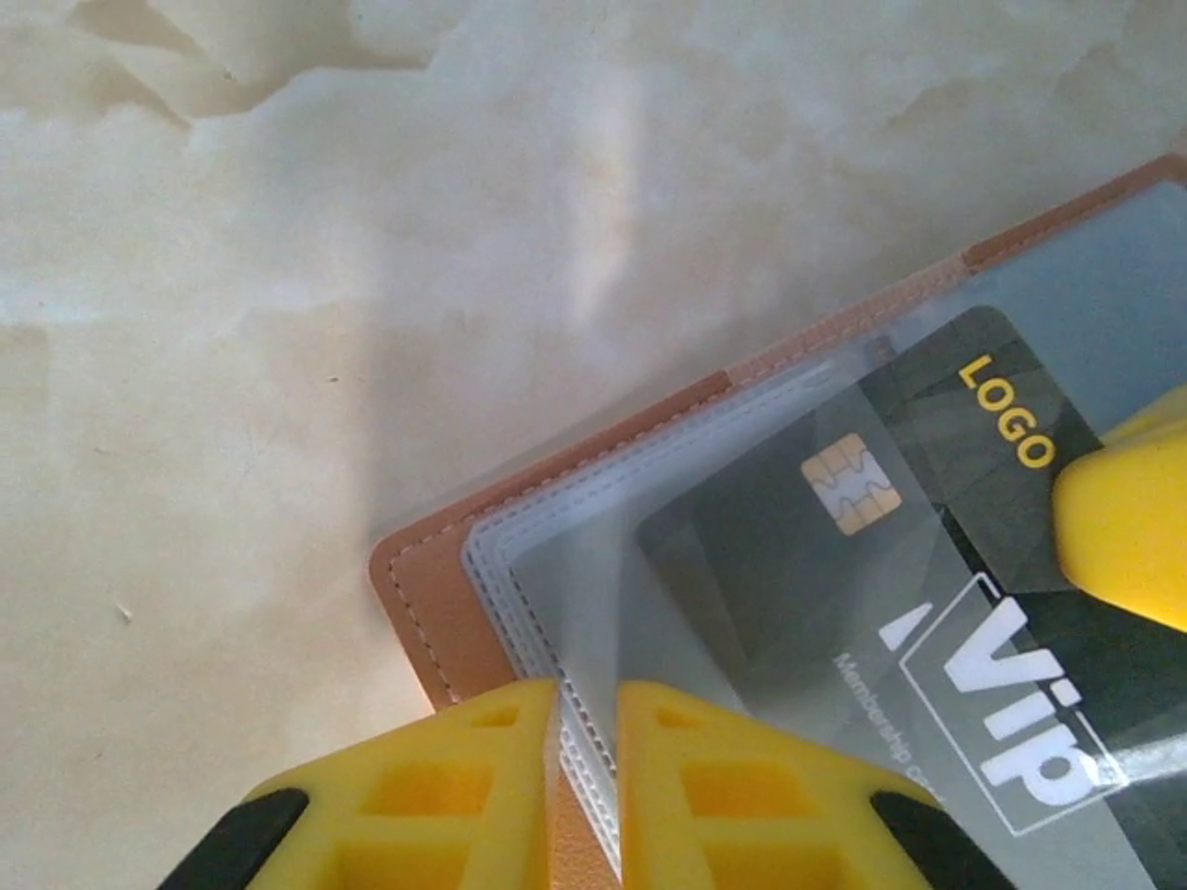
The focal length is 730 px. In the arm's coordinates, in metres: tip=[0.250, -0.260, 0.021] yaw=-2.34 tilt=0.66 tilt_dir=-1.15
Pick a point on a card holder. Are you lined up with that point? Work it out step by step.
Card holder: at (418, 594)
Going straight down, the gripper lands at: (584, 715)
Offset right in the image ≈ -0.022 m
Offset up in the image ≈ 0.015 m
Image right, in the arm's axes = (cos(yaw), sin(yaw)) = (cos(-2.34), sin(-2.34)) = (-0.696, -0.718)
Image up, in the arm's axes = (-sin(yaw), cos(yaw)) = (0.718, -0.696)
Move = offset right × image right + offset up × image up = -0.022 × (-0.696, -0.718) + 0.015 × (0.718, -0.696) = (0.026, 0.005) m
Goal = tip + move = (0.250, -0.260) + (0.026, 0.005) = (0.276, -0.255) m
Length of the move = √(0.026² + 0.005²) = 0.026 m
Lined up (within 0.02 m)? 0.026 ≥ 0.02, so no
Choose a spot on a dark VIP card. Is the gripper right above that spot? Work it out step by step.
Dark VIP card: at (872, 559)
Going straight down, the gripper lands at: (584, 715)
Offset right in the image ≈ 0.037 m
Offset up in the image ≈ 0.019 m
Image right, in the arm's axes = (cos(yaw), sin(yaw)) = (cos(-2.34), sin(-2.34)) = (-0.696, -0.718)
Image up, in the arm's axes = (-sin(yaw), cos(yaw)) = (0.718, -0.696)
Move = offset right × image right + offset up × image up = 0.037 × (-0.696, -0.718) + 0.019 × (0.718, -0.696) = (-0.012, -0.040) m
Goal = tip + move = (0.250, -0.260) + (-0.012, -0.040) = (0.238, -0.300) m
Length of the move = √((-0.012)² + (-0.040)²) = 0.042 m
Lined up (within 0.02 m)? 0.042 ≥ 0.02, so no
